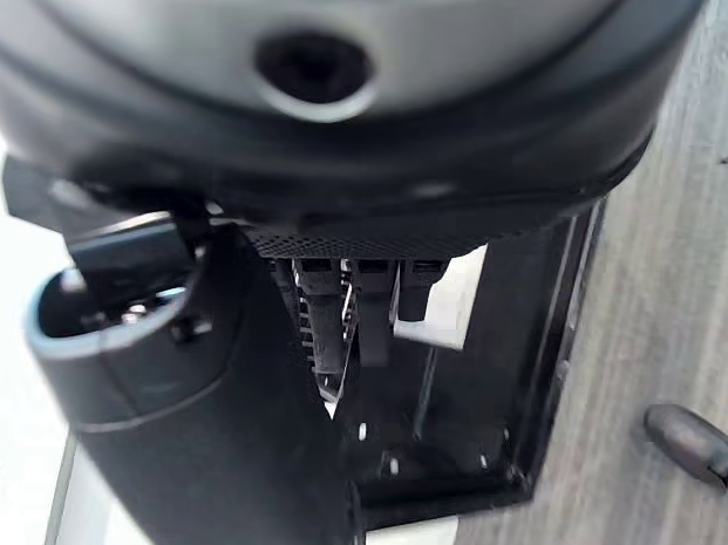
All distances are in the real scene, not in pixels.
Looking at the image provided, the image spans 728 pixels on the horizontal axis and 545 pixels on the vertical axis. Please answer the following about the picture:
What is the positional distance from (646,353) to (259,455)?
76.5 cm

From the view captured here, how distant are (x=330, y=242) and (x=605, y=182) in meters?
0.055

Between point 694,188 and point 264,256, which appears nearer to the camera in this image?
point 264,256

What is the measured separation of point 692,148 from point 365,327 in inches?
30.92

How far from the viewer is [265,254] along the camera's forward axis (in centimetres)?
8.9

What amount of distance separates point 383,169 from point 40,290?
0.052m

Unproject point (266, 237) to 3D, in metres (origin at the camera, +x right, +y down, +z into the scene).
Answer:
(-0.021, -0.008, 0.077)

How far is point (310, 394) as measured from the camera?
0.072 metres

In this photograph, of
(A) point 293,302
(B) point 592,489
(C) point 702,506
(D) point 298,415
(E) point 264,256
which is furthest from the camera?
(B) point 592,489

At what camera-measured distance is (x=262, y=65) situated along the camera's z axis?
0.140ft

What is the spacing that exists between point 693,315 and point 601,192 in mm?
719

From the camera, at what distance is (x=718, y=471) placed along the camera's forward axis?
1.667ft

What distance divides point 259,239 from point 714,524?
0.788 meters

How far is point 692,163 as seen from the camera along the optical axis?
2.037 ft

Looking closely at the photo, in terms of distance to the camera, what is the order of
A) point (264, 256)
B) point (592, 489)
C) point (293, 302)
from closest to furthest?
point (264, 256), point (293, 302), point (592, 489)

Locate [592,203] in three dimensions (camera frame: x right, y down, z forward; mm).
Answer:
(42, -13, 67)

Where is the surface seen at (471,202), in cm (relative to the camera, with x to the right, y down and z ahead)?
(1.9, -1.2, 6.3)

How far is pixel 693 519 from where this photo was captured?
0.520 m

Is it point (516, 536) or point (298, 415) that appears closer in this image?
point (298, 415)

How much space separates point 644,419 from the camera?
1.964 feet

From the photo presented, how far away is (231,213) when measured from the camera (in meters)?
0.061

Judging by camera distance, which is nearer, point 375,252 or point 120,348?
point 120,348

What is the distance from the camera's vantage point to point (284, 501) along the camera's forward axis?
0.063m
